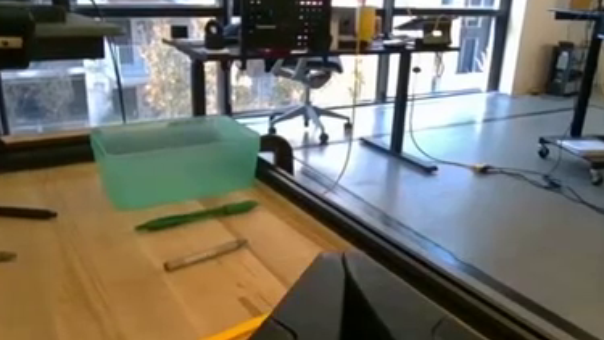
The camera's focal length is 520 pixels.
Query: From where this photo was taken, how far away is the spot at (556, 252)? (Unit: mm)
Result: I'd say 2349 mm.
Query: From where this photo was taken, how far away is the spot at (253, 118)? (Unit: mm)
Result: I'd say 4082 mm.
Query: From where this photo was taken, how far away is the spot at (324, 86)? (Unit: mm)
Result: I'd say 4214 mm.
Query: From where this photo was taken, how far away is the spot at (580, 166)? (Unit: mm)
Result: I'd say 3501 mm.
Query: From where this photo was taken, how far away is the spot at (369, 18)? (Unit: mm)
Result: I'd say 3071 mm.
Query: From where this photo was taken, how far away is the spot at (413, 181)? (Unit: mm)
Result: I'd say 3146 mm.
